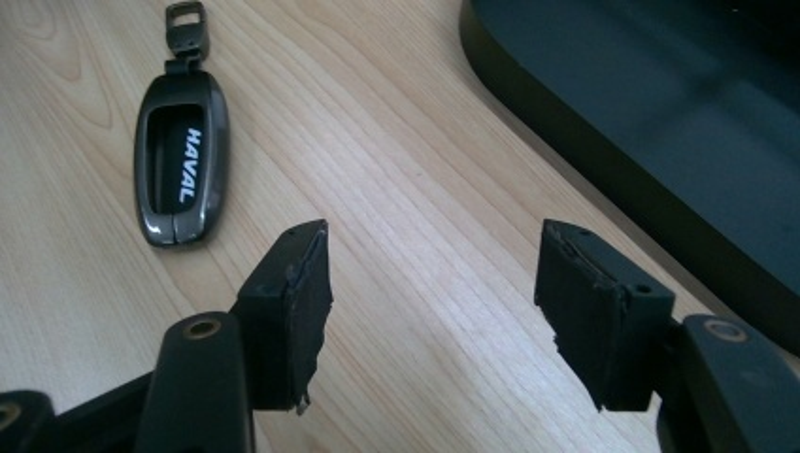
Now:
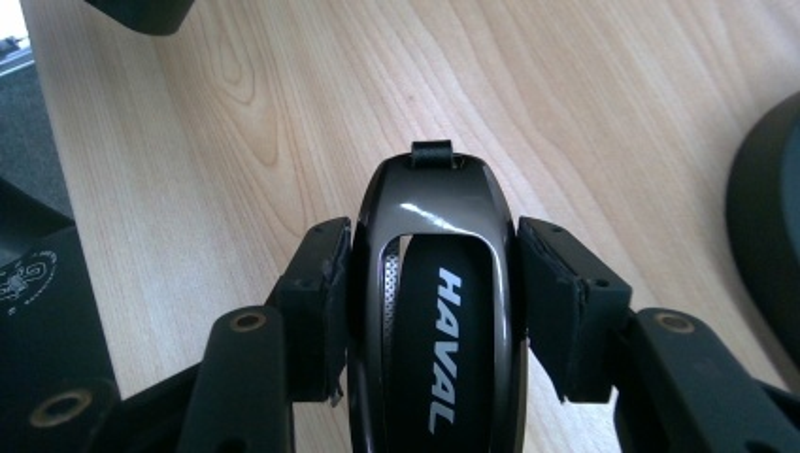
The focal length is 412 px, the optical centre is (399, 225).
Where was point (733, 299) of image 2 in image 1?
[477, 94]
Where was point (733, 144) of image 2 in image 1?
out of view
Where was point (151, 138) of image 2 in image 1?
out of view
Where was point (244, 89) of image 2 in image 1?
[45, 29]
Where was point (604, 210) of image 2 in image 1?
[368, 56]
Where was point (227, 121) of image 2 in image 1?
[29, 54]
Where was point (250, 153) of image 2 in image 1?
[54, 74]
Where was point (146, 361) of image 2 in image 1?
out of view
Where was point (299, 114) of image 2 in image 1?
[99, 38]
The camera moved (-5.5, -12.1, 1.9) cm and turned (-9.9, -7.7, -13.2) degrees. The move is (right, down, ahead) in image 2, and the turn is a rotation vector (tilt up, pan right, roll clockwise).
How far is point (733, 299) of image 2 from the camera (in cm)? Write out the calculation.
Same point in image 1: (477, 94)
Lens distortion: small
Without the rotation = (477, 94) rotated by (9.9, 7.7, 13.2) degrees = (584, 34)
Shift in y = 34 − 299 = -265 px
Pixels from centre = 34 − 225 = -191 px
Depth = (focal length × move down − pixels from centre × move ahead) / shift = (412 × (-12.1) − (-191) × 1.9) / (-265) = (-4985.2 − (-362.9)) / (-265) = -4622.3 / (-265) = 17.4 cm
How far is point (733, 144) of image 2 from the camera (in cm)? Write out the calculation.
Same point in image 1: out of view, so can't triangulate
Estimated depth ≈ 18.8 cm
